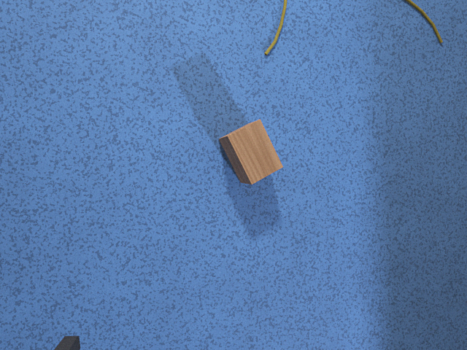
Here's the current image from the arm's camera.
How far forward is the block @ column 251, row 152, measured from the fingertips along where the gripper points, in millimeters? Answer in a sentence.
Only counting the approach direction, the block @ column 251, row 152 is forward of the fingertip plane by 298mm.

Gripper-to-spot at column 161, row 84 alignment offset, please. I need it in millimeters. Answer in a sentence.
Relative to where the gripper currently aims, the spot at column 161, row 84 lies 91mm left and 63mm up.

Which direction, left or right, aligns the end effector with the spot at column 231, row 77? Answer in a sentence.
Horizontally, the spot at column 231, row 77 is offset from the gripper to the left.

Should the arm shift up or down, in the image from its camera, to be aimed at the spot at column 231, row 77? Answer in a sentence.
For pointing at the spot at column 231, row 77, the required shift in the wrist image is up.

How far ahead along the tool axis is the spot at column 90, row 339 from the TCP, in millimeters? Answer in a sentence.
In the pointing direction, the distance still to close between the jaws and the spot at column 90, row 339 is 253mm.

